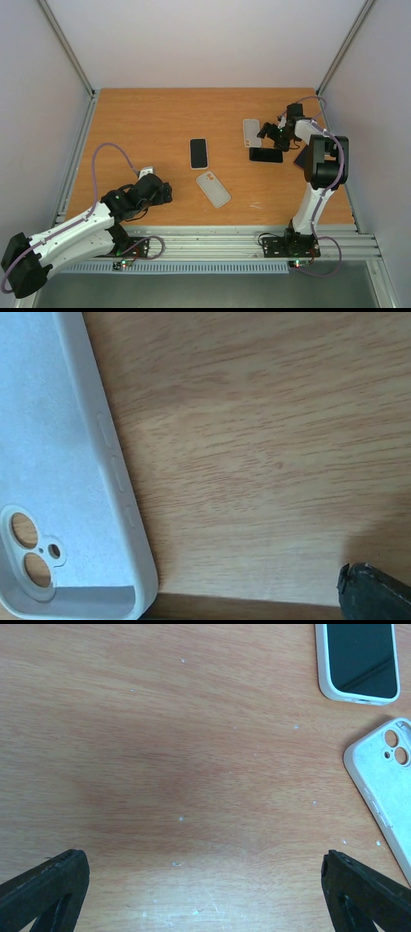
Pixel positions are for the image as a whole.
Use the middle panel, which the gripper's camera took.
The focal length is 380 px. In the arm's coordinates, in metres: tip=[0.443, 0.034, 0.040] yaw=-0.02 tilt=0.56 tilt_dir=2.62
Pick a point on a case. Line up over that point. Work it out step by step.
Case: pixel (0, 412)
Going straight down, the gripper lands at: (203, 543)
Error right in the picture: about -0.079 m
Error up in the picture: about 0.037 m
Picture right, in the arm's axes = (cos(yaw), sin(yaw)) = (cos(-0.02), sin(-0.02)) = (1.000, -0.020)
Picture up, in the arm's axes = (-sin(yaw), cos(yaw)) = (0.020, 1.000)
Move = error right * picture right + error up * picture up = -0.079 * (1.000, -0.020) + 0.037 * (0.020, 1.000) = (-0.078, 0.039) m
Goal = tip + move = (0.443, 0.034) + (-0.078, 0.039) = (0.365, 0.073) m
Distance to move = sqrt((-0.078)^2 + 0.039^2) = 0.087 m
Already lined up (within 0.02 m)? 0.087 >= 0.02, so no
